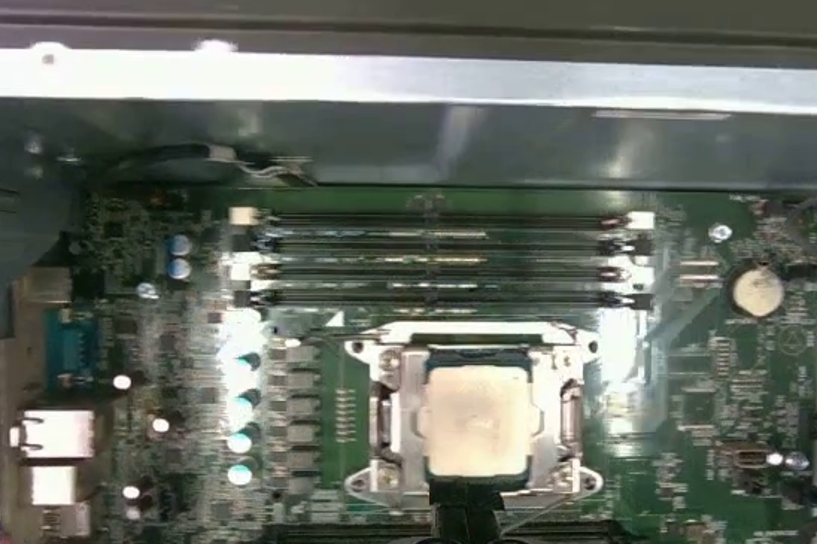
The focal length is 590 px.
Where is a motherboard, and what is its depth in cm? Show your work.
Position in the image: (278, 358)
Edge pixels: (36, 409), (816, 409)
Size in pixels = 816 − 36 = 780 px
Actual size ≈ 30.5 cm
Depth = focal length × actual size ÷ size in pixels = 590 × 30.5 ÷ 780 = 23.1 cm
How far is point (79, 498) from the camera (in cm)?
21.2
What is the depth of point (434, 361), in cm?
23.3
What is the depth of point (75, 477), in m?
0.208
